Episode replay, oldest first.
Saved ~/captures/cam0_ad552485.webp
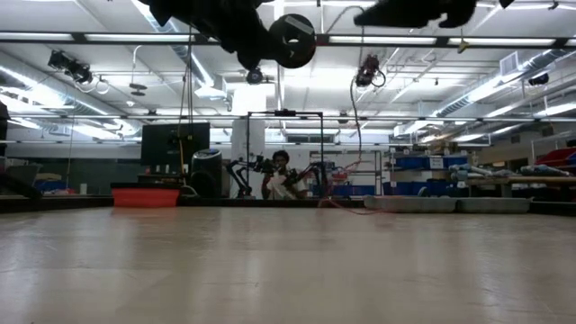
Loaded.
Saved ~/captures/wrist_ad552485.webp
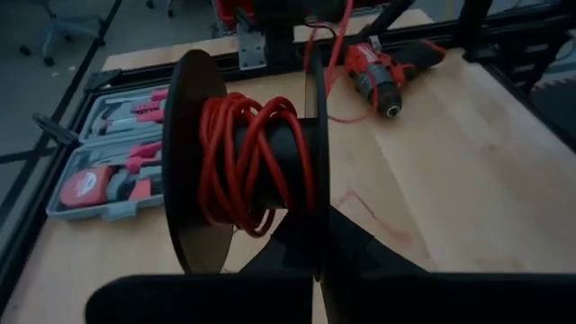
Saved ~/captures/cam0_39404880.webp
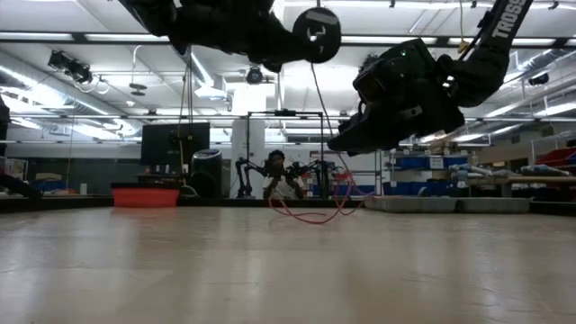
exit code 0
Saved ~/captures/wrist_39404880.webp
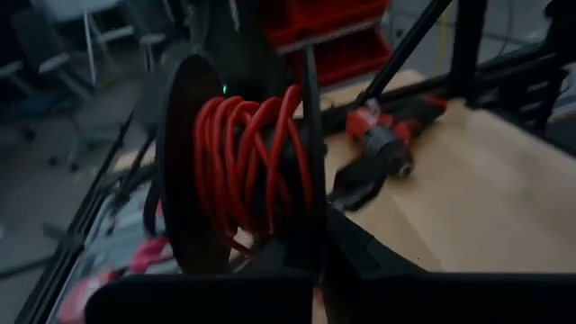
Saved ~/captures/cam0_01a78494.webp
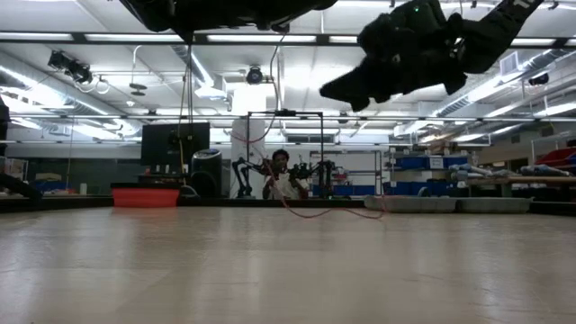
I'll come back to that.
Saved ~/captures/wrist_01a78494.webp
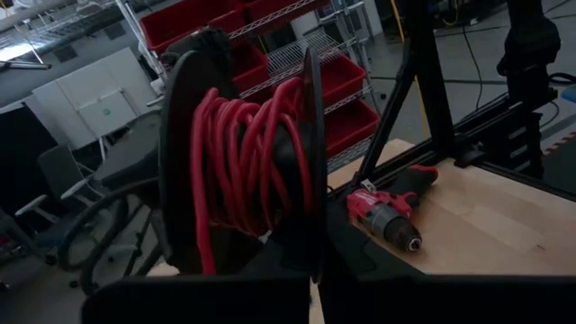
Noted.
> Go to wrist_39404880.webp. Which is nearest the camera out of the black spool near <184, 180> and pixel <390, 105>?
That would be the black spool near <184, 180>.
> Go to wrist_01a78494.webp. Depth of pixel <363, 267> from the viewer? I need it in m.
It's about 0.061 meters away.
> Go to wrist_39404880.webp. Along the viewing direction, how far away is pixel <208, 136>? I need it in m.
0.103 meters from the camera.
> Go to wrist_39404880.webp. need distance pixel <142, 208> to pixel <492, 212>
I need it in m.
That's roughly 0.509 meters.
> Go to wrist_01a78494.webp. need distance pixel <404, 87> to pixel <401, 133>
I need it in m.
I'd say 1.934 meters.
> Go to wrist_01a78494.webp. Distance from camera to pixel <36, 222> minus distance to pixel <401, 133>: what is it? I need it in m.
by 0.435 meters
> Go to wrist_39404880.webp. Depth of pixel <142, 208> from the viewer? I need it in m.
Pixel <142, 208> sits about 0.480 meters away.
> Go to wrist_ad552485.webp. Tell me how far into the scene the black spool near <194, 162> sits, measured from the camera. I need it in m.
Looks like 0.101 meters.
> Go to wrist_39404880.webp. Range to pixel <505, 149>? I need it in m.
It's about 0.437 meters away.
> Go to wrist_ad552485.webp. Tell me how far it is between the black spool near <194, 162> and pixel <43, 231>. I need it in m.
It comes to 0.416 meters.
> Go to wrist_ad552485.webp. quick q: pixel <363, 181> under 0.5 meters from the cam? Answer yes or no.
Yes.
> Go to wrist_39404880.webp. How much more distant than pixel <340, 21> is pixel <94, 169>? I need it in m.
It's 0.639 meters farther away.
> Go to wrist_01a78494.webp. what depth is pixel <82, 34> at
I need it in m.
4.233 meters, roughly.
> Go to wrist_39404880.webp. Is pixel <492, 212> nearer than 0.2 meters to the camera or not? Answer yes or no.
No.
